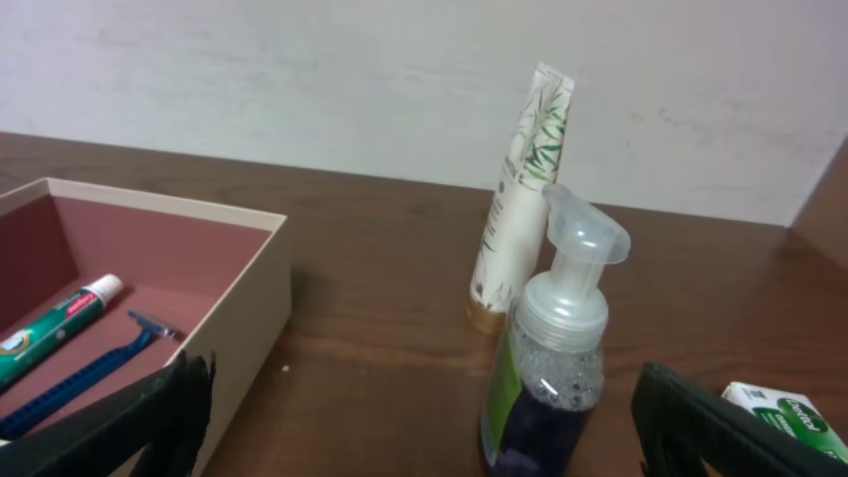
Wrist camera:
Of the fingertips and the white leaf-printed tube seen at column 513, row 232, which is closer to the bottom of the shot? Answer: The fingertips.
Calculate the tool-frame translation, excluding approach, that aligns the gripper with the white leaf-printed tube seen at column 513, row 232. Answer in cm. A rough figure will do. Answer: Right 7 centimeters, then down 5 centimeters.
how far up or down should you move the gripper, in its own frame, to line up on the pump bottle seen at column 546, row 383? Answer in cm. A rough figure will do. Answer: Down 7 centimeters.
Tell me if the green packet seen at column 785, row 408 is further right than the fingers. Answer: Yes.
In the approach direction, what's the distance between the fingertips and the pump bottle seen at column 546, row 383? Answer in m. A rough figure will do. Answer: 0.08 meters.
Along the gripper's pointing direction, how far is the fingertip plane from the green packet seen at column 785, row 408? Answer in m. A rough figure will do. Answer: 0.14 meters.
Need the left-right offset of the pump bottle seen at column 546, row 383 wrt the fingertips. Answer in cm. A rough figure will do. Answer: Right 6 centimeters.
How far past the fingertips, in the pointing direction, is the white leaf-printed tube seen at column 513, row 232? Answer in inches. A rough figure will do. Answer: 8 inches.
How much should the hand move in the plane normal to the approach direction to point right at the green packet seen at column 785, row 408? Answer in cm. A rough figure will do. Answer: Right 24 centimeters, then down 15 centimeters.
